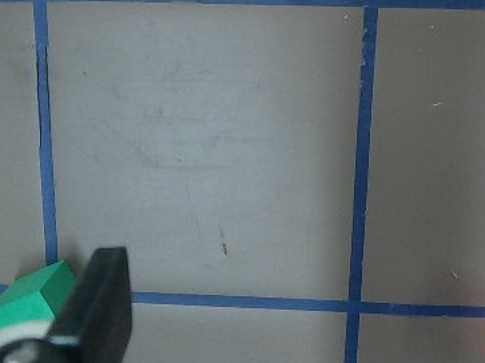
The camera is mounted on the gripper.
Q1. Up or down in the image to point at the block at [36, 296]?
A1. Down

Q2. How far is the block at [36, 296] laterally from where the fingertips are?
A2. 0.187 m to the left

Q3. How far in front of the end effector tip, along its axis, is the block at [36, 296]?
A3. 0.262 m

